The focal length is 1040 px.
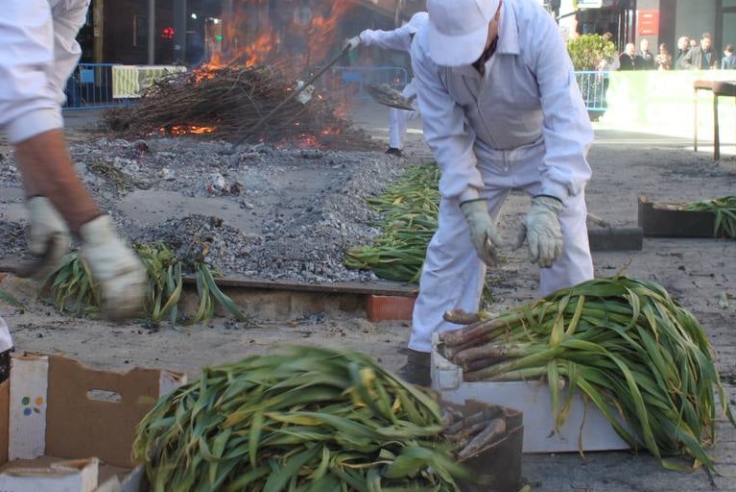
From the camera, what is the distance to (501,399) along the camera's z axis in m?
3.33

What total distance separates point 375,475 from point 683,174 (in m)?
10.8

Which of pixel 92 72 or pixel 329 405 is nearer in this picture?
pixel 329 405

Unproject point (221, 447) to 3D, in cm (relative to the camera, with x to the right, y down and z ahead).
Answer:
(-35, 47, 247)

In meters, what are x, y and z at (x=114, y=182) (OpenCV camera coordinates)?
(-2.11, -0.53, 8.60)

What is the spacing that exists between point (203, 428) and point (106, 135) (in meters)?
12.2

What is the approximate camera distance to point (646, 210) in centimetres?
804

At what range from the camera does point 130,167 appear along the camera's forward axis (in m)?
9.84

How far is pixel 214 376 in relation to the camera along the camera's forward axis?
2.76m

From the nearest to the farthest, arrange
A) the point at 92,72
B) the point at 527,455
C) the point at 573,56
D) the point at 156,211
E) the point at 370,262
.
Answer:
the point at 527,455
the point at 370,262
the point at 156,211
the point at 92,72
the point at 573,56

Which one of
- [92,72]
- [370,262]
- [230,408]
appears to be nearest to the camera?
[230,408]

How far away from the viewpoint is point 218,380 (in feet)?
8.93

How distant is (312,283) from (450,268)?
1.50m

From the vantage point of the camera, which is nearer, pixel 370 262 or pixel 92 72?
pixel 370 262

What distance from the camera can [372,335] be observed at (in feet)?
16.7

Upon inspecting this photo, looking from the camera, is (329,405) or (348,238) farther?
(348,238)

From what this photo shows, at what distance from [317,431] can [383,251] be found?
363 cm

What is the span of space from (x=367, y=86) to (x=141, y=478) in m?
9.23

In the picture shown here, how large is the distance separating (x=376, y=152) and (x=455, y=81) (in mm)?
9122

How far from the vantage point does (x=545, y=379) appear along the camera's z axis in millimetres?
3346

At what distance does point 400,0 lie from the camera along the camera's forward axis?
53.2 meters

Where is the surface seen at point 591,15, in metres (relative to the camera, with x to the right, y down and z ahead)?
(10.54, -10.84, 48.84)

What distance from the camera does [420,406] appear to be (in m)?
2.80
